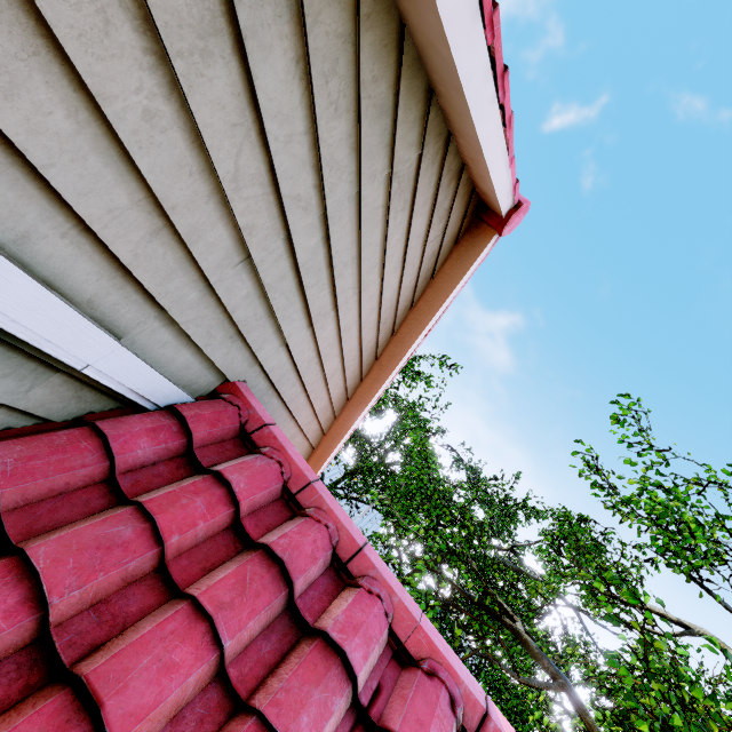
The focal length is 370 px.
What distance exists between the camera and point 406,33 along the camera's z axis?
62.3 inches

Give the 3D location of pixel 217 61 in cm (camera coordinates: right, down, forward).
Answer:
(-48, -100, 120)

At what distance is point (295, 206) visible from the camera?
6.15 ft

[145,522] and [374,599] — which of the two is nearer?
[145,522]

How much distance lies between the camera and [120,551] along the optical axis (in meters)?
1.53

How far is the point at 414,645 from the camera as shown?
203cm

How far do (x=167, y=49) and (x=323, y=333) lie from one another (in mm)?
2151

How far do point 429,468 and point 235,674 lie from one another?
274 inches

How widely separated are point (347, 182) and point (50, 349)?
159cm

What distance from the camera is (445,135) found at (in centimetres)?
230

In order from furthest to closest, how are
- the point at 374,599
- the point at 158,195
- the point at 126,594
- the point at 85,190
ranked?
the point at 374,599, the point at 126,594, the point at 158,195, the point at 85,190

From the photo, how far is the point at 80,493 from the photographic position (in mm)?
1678

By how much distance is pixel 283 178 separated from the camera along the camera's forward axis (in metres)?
1.70

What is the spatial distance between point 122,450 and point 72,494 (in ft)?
0.89

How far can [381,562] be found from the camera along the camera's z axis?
2.31 m

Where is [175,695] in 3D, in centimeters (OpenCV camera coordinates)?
(-69, 120, 133)

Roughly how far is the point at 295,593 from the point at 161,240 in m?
1.79

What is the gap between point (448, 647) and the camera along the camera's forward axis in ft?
7.04

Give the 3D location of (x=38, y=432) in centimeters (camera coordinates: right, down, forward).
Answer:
(-157, 32, 175)

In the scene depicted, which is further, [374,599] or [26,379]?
[374,599]

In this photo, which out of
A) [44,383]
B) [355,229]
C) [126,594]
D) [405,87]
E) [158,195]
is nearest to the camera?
[158,195]

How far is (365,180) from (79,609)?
2.35 metres

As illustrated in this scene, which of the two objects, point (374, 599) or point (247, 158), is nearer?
point (247, 158)
